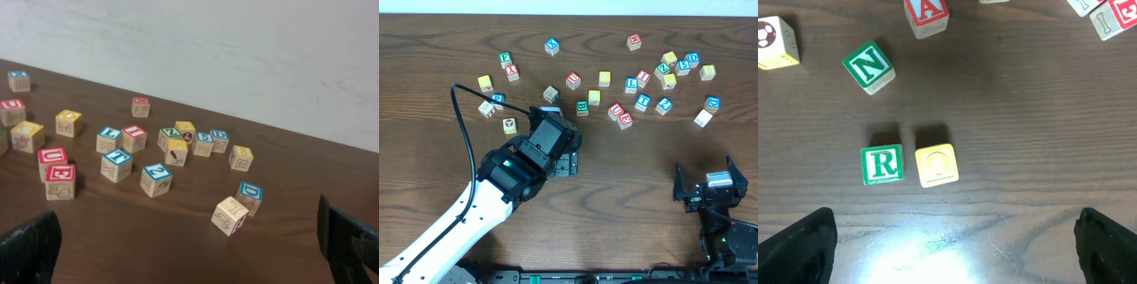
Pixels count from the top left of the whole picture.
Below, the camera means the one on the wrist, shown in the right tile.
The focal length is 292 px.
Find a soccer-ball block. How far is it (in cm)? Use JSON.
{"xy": [770, 42], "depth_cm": 21.9}
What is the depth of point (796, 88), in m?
0.25
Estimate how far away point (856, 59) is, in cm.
22.7
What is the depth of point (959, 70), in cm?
26.7
